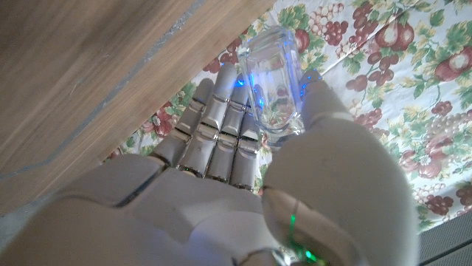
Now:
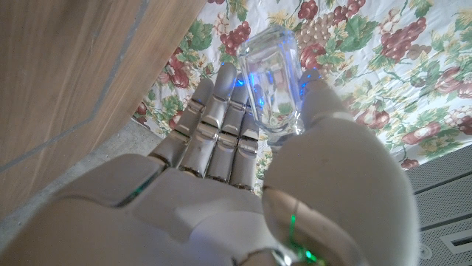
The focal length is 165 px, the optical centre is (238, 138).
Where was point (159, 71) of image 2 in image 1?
[144, 120]
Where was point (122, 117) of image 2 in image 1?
[89, 162]
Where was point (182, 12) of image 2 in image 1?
[178, 74]
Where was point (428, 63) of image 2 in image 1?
[389, 144]
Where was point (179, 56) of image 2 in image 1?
[168, 109]
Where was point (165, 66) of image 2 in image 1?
[152, 116]
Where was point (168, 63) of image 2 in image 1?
[155, 114]
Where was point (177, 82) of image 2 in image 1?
[161, 132]
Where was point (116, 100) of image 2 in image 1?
[87, 143]
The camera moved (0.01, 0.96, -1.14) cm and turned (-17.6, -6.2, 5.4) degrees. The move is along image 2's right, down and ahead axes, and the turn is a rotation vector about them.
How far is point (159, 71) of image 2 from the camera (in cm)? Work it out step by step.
Match in image 1: (144, 120)
Lens distortion: small
Without the rotation = (144, 120) rotated by (17.6, 6.2, -5.4) degrees = (157, 77)
Shift in y = 77 - 71 = 6 px, too small to triangulate
Depth ≈ 52.3 cm
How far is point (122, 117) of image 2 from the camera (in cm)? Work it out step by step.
Match in image 1: (89, 162)
Lens distortion: small
Without the rotation = (89, 162) rotated by (17.6, 6.2, -5.4) degrees = (120, 123)
Shift in y = 123 - 117 = 6 px, too small to triangulate
Depth ≈ 54.3 cm
